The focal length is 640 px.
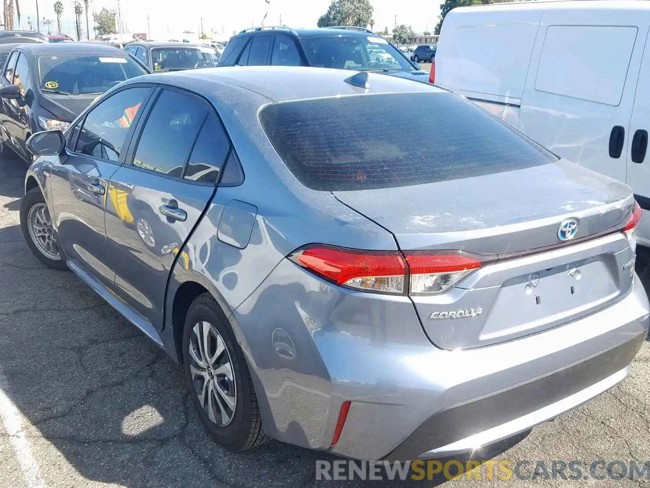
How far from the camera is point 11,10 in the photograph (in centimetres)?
6116

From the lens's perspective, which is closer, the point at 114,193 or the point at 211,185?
the point at 211,185

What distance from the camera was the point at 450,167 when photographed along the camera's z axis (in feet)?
9.00

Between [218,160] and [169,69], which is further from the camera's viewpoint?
[169,69]

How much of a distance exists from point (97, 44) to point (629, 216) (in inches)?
332

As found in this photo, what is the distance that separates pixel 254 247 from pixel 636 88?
3.56m

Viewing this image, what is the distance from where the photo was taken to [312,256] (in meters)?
2.28

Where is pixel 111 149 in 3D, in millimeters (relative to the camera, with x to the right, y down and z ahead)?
(-1268, -562, 3820)

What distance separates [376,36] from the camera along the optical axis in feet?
30.6

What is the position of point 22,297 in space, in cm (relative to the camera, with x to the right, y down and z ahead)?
(-220, 39, 468)

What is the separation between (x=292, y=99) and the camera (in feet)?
9.91

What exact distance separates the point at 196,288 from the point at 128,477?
0.86m

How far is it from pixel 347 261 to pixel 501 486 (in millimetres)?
1306

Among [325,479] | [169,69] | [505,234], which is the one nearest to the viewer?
[505,234]

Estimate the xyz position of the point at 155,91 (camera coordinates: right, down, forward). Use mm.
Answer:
(-943, -848, 3567)

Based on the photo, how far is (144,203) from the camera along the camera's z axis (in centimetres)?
326

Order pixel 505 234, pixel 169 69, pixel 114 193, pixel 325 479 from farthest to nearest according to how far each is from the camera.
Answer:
pixel 169 69, pixel 114 193, pixel 325 479, pixel 505 234

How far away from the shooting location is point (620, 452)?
2941 millimetres

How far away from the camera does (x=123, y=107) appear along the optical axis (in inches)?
151

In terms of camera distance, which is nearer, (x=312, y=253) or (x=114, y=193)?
(x=312, y=253)

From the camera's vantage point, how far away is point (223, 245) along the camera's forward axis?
265 centimetres

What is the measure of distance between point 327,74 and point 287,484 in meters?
2.10

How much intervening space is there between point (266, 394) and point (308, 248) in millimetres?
629
